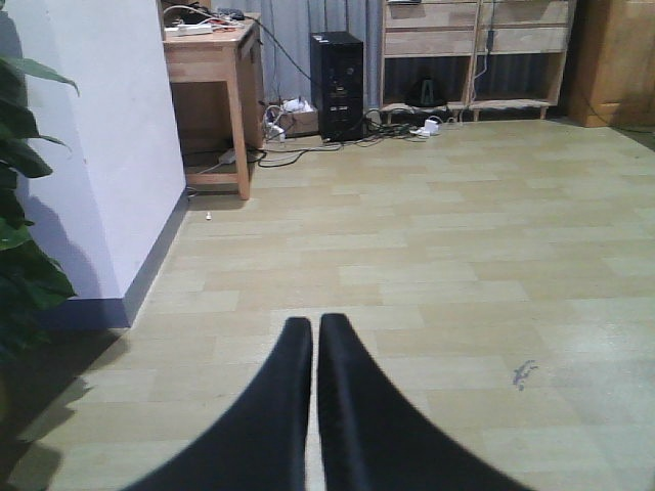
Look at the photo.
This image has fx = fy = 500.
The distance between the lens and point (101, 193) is 1.42 m.
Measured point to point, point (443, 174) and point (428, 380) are 1.51 m apart.
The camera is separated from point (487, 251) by 1.92 m.
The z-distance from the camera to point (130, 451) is 1.18 m.
